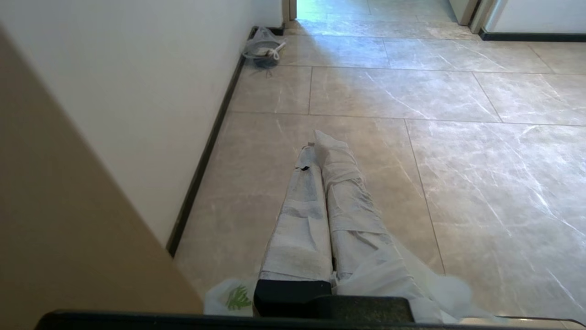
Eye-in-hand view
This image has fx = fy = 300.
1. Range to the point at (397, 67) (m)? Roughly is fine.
1.5 metres
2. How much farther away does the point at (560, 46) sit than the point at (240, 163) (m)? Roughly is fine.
0.6 metres
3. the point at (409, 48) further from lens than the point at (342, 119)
yes
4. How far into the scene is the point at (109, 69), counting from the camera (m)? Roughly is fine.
0.6 metres
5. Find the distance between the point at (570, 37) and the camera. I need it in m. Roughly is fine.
1.7 metres
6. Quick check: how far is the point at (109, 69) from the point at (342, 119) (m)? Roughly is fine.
0.9 metres
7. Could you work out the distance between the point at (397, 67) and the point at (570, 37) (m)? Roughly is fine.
1.1 metres
